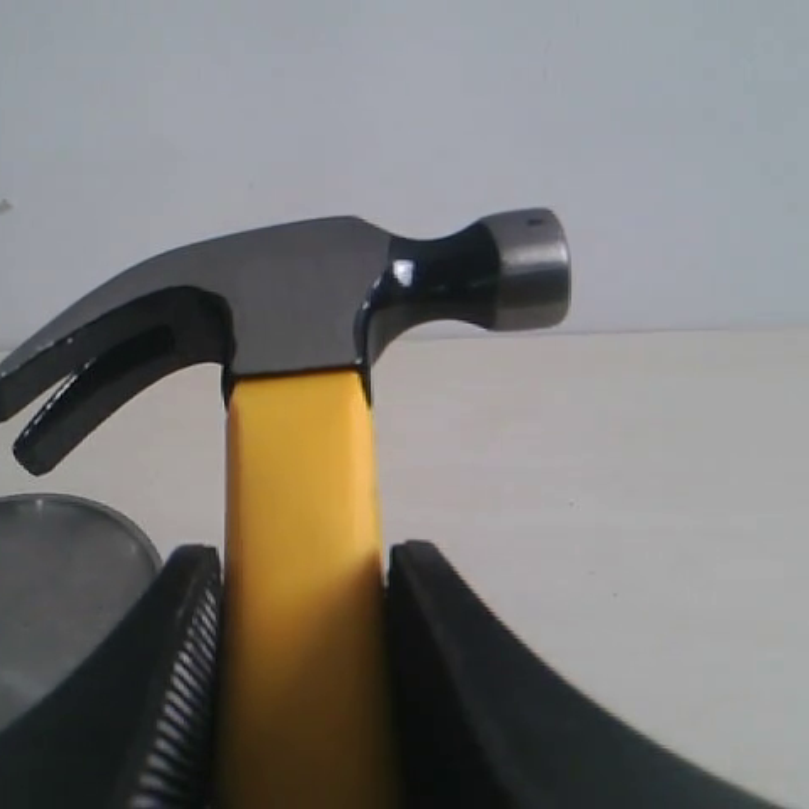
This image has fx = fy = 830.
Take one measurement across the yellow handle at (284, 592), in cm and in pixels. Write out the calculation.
Physical size: about 1.9 cm
Opposite edges: (226, 594), (381, 589)
Size in pixels = sqrt((381 - 226)^2 + (594 - 589)^2) = 155 px
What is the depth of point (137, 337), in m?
0.143
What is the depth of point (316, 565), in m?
0.099
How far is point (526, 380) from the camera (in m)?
0.552
